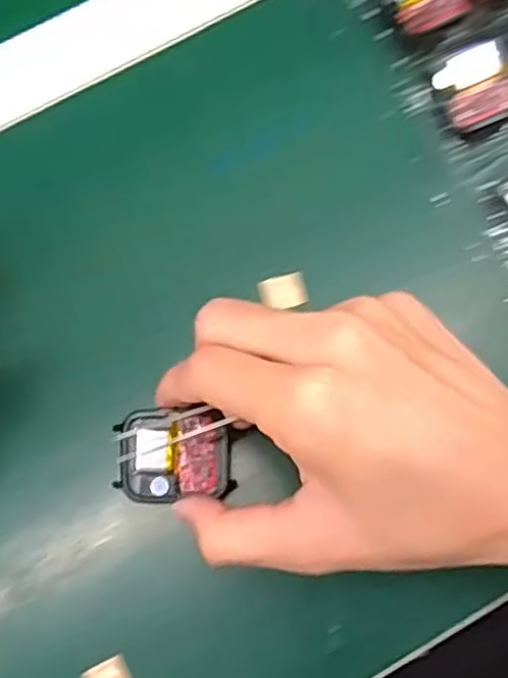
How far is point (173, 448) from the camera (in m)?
0.275
